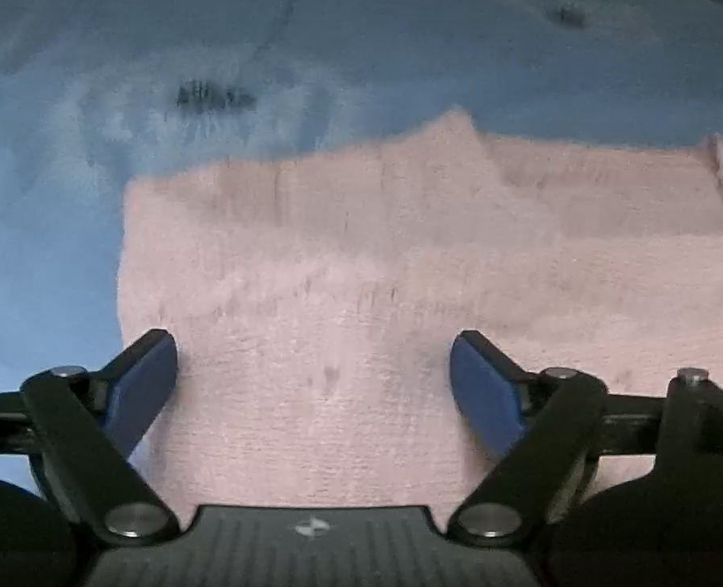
- Need depth of the surface at x=78, y=377 from the camera. (Unit: millimeters) Roughly is fine.
- 103 mm.
- Need the farther of the surface at x=399, y=67 and the surface at x=145, y=213 from the camera.
- The surface at x=399, y=67.
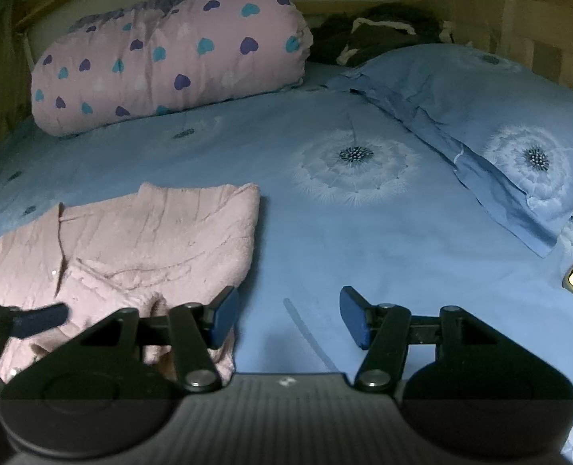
- Need depth of the blue pillow @ x=503, y=126 from the camera. (Unit: millimeters) Roughly is fine.
- 281 mm.
- Need the farther of the surface at x=317, y=22 and the cardigan @ x=156, y=234 from the camera.
- The surface at x=317, y=22.
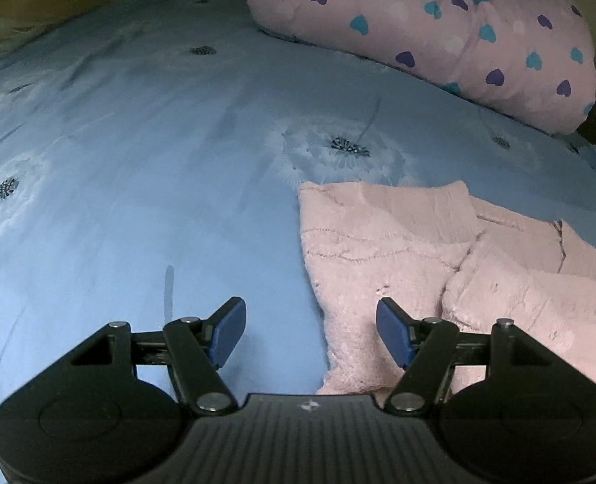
- Need depth of the pink knitted cardigan @ x=399, y=250 from the camera. (Unit: millimeters) Roughly is fine.
- 216 mm.
- Need the farther of the surface at x=355, y=442 and the blue bed sheet @ x=137, y=172 from the camera.
- The blue bed sheet @ x=137, y=172.
